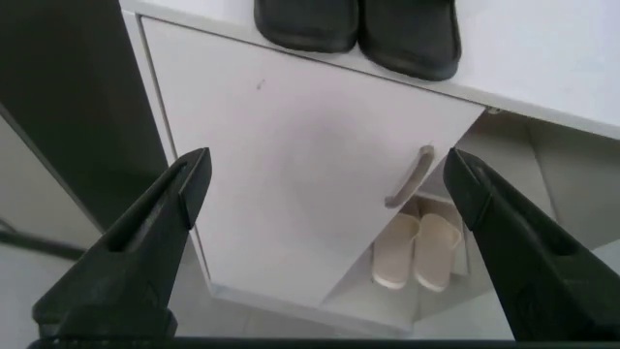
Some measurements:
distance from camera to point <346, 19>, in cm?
25.1 centimetres, roughly.
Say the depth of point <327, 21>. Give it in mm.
248 millimetres from the camera.
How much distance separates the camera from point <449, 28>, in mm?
Approximately 262 millimetres.
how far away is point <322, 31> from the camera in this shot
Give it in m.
Close to 0.245 metres.
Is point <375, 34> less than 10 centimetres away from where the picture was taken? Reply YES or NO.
NO
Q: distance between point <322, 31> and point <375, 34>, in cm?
About 4.3 centimetres apart.
